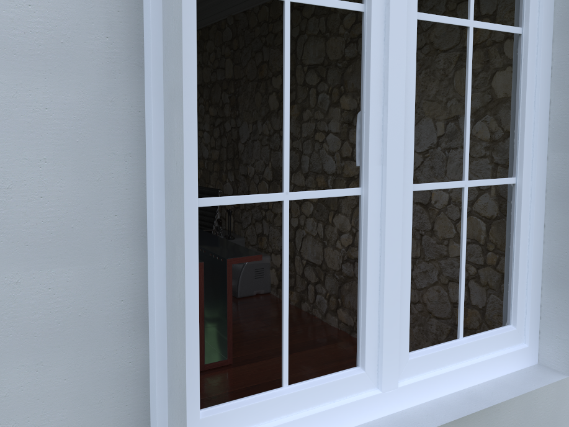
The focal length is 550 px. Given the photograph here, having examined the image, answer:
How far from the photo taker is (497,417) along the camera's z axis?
2336 mm

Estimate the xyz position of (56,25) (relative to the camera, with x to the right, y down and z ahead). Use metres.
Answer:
(-0.54, -0.44, 1.26)

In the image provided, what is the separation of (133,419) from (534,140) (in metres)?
1.66

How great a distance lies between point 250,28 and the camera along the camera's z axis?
5.36 m

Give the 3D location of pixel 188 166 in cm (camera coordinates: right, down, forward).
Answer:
(-24, -12, 135)

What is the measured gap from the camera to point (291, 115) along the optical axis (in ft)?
15.8

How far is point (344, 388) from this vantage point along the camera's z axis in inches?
67.6

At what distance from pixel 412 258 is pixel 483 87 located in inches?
47.7

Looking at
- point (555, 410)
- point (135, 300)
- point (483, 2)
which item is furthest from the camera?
point (483, 2)

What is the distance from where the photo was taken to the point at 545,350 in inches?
85.4

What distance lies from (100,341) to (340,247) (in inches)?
122

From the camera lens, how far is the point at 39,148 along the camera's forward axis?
128 centimetres

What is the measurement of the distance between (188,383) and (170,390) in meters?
0.07

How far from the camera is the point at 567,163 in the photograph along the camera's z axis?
2017 mm

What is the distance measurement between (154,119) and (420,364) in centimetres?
121

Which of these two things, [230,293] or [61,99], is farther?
[230,293]

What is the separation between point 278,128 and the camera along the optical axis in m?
5.04

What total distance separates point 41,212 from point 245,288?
4002 millimetres

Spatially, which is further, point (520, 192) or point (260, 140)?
point (260, 140)

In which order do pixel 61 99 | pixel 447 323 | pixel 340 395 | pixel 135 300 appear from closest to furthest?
pixel 61 99, pixel 135 300, pixel 340 395, pixel 447 323

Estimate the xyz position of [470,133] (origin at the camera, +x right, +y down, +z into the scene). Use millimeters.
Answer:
(1086, -470, 3202)

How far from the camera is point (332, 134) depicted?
4.33 meters
